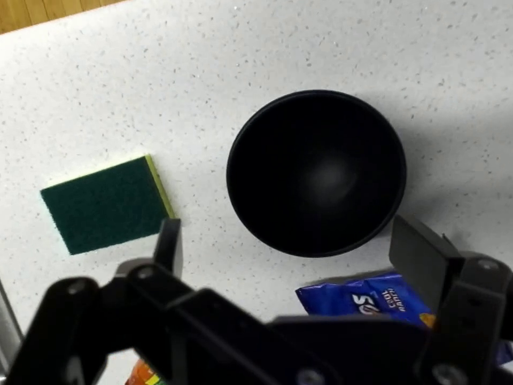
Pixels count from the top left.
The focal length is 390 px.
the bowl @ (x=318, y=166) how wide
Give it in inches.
That'd be about 4.8 inches.
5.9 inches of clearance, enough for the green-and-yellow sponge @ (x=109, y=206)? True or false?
True
